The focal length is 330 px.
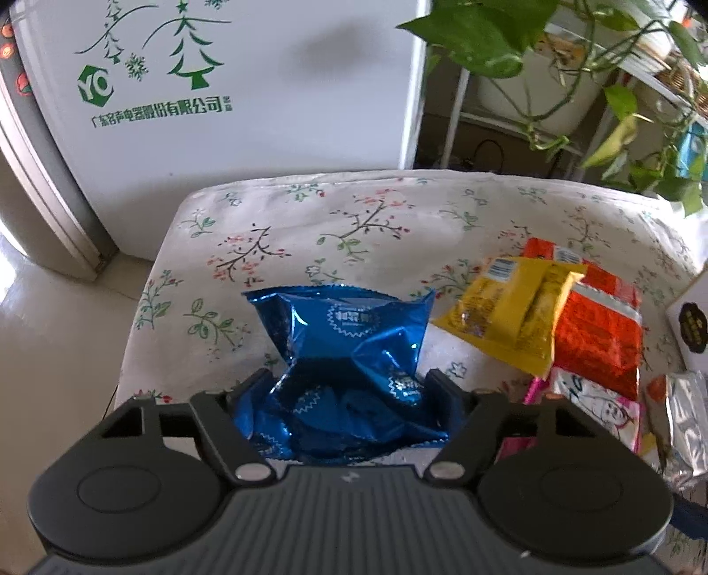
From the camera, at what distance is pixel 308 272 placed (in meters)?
0.200

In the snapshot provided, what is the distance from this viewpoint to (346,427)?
105 millimetres

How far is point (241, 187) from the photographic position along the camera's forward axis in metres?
0.252

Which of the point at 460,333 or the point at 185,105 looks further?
the point at 185,105

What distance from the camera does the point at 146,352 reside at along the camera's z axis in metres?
0.165

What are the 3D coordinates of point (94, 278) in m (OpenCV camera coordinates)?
(-0.524, -0.038, 0.520)

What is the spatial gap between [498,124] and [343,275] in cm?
43.6

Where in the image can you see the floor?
(58, 310)

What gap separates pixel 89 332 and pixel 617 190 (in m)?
0.842

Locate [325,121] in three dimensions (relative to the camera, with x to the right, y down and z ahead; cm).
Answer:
(-2.2, -14.2, 24.0)

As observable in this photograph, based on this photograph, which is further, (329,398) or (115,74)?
(115,74)

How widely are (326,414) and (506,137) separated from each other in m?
0.688

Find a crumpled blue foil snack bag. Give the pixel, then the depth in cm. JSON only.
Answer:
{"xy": [350, 341], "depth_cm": 11.3}

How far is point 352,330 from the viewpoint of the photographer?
0.381 ft

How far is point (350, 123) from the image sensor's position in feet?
0.779

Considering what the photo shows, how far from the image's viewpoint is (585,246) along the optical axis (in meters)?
0.224

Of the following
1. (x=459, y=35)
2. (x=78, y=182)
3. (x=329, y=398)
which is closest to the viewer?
(x=329, y=398)

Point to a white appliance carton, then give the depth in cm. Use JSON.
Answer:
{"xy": [248, 89], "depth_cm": 22.3}

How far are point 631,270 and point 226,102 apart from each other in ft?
1.259

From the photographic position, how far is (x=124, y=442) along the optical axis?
0.197 feet
